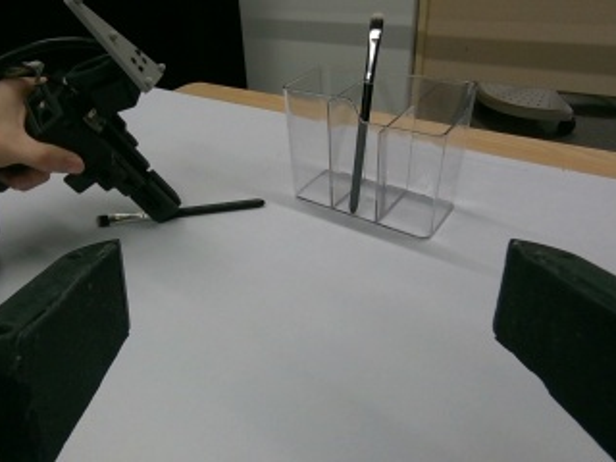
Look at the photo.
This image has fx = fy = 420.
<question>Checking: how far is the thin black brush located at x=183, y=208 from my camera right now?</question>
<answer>36.8 centimetres or so.</answer>
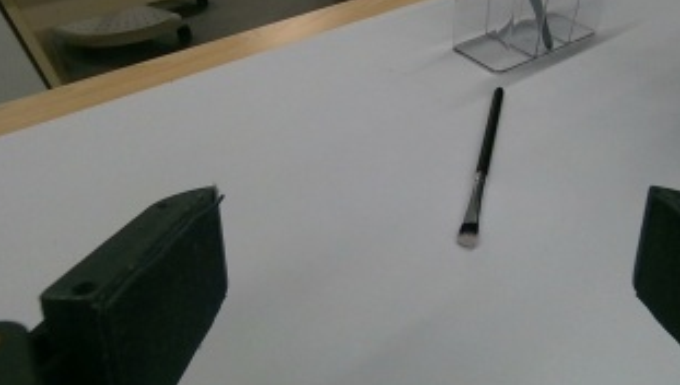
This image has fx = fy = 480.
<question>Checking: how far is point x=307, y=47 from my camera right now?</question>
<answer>42.5 centimetres or so.</answer>
